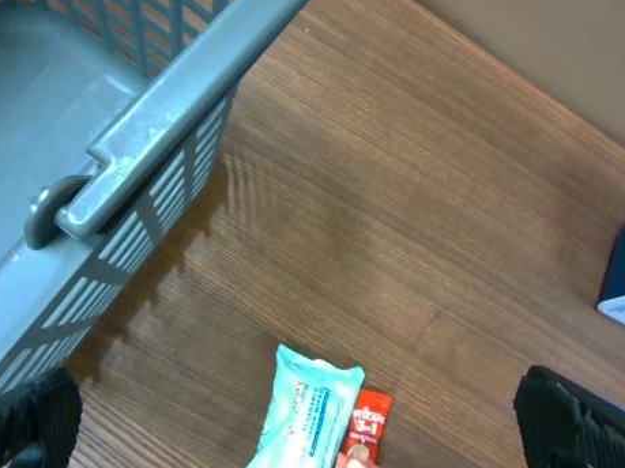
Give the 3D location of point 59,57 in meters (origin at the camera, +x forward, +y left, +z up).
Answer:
(0.372, 0.218, 0.152)

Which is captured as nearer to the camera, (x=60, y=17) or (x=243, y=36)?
(x=243, y=36)

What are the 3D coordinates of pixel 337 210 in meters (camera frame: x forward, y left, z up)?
(0.421, -0.023, 0.023)

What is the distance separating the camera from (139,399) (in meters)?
0.353

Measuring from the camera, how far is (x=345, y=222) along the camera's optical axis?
0.420 metres

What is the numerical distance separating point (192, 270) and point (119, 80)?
0.177m

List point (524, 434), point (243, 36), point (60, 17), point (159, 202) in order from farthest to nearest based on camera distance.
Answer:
point (60, 17)
point (159, 202)
point (243, 36)
point (524, 434)

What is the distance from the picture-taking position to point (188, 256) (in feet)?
1.261

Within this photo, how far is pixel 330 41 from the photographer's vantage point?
45.8cm

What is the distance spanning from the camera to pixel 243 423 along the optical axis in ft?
1.200

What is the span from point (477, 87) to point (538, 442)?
46.1cm

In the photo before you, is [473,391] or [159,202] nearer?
[159,202]

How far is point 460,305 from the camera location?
16.78 inches

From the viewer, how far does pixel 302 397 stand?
0.364 metres

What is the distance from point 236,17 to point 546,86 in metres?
0.461

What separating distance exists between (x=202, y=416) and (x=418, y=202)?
0.916 feet

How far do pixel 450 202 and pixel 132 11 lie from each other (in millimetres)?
324

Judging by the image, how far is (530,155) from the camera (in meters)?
0.477

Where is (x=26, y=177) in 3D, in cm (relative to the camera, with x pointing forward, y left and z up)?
(34.8, 23.1, 4.6)

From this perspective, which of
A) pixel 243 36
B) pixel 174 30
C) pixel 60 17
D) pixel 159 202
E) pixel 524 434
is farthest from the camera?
pixel 60 17

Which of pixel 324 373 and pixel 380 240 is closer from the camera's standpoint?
pixel 324 373

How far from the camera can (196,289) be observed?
14.95 inches

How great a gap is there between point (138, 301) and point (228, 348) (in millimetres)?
86
